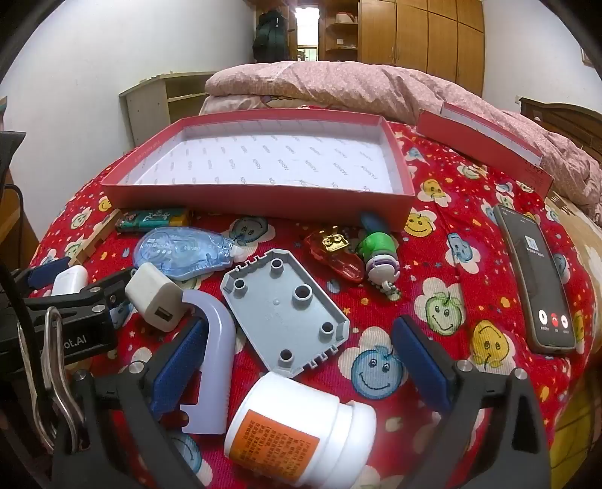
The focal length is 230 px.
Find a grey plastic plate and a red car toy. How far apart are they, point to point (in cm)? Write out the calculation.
Grey plastic plate: at (286, 301), depth ≈ 11.8 cm
Red car toy: at (335, 254), depth ≈ 12.9 cm
Offset in the image plane ≈ 3.6 cm
Depth offset = 12.9 - 11.8 = 1.1 cm
Distance = √(offset in the image plane² + depth offset²) = √(3.6² + 1.1²) = 3.8 cm
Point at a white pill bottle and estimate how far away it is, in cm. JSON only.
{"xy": [297, 427], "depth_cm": 5.4}
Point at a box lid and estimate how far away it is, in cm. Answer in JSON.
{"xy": [485, 147], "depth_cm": 26.2}
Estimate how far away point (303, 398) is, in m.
0.067
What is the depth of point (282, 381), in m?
0.073
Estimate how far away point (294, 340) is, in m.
0.104
